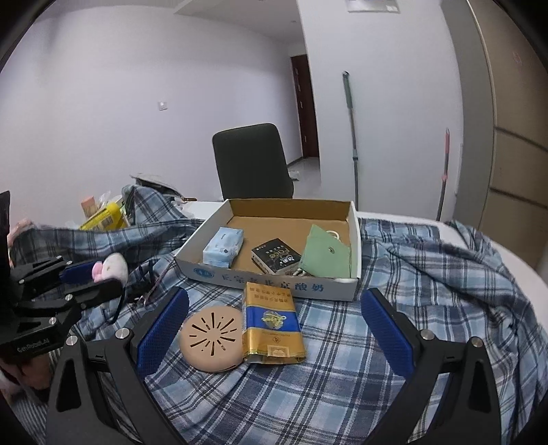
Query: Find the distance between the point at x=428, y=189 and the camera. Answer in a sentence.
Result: The picture puts the point at x=428, y=189 at a depth of 1032 mm.
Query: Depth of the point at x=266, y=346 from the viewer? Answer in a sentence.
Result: From where the picture was taken, the point at x=266, y=346 is about 160 mm away.
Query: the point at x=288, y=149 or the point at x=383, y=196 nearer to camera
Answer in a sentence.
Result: Of the point at x=383, y=196 and the point at x=288, y=149, the one nearer the lens is the point at x=383, y=196.
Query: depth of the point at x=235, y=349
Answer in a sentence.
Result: Looking through the camera, the point at x=235, y=349 is about 170 mm away.
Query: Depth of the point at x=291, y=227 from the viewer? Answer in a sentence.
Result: From the viewpoint of this photo, the point at x=291, y=227 is 370 mm away.
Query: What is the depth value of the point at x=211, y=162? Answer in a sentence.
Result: From the viewpoint of this photo, the point at x=211, y=162 is 2149 mm away.
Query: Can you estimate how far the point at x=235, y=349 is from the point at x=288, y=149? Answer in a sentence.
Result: Taking depth into account, the point at x=288, y=149 and the point at x=235, y=349 are 3781 mm apart.
